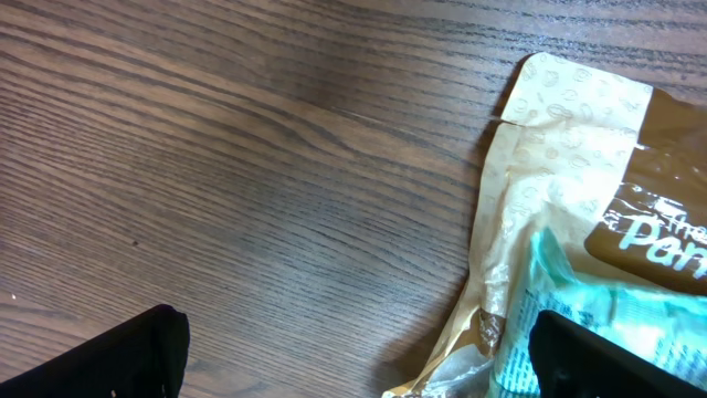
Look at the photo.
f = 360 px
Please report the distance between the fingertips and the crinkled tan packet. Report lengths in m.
0.108 meters
